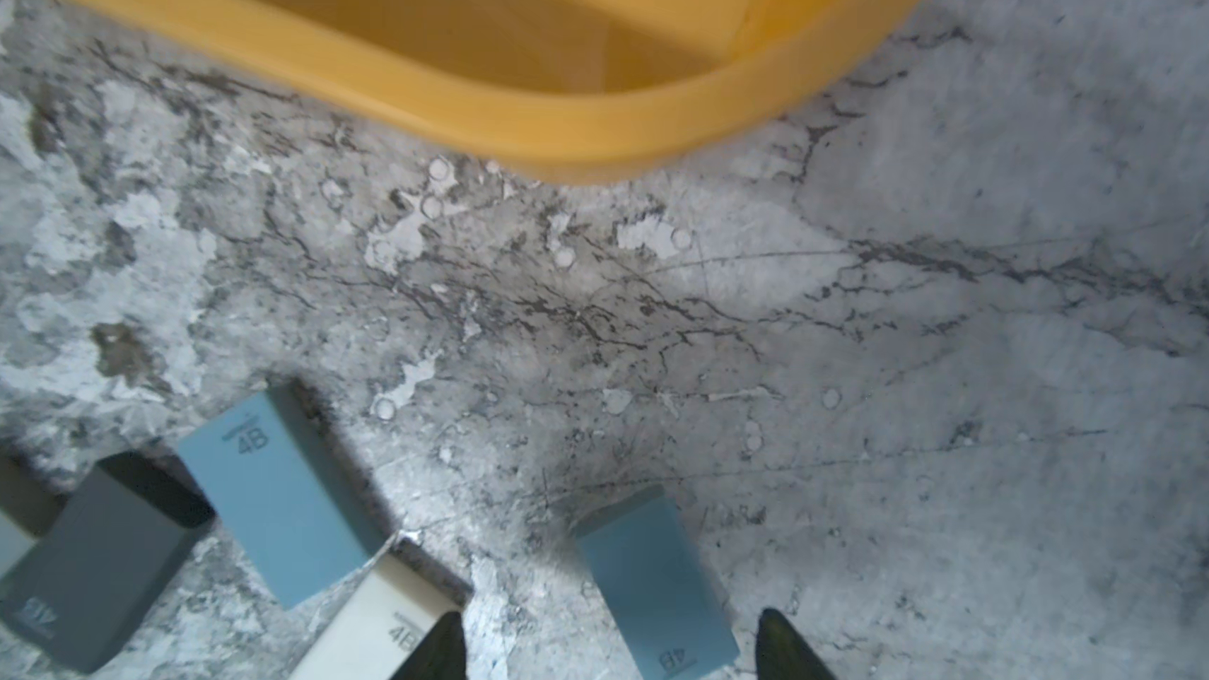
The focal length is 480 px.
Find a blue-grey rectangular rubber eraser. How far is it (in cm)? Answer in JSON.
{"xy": [633, 542], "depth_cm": 11.4}
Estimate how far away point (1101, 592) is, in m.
0.131
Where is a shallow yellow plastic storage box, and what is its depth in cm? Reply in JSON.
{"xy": [567, 68], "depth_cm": 10.8}
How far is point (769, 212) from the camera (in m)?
0.116
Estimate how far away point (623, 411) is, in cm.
12.0
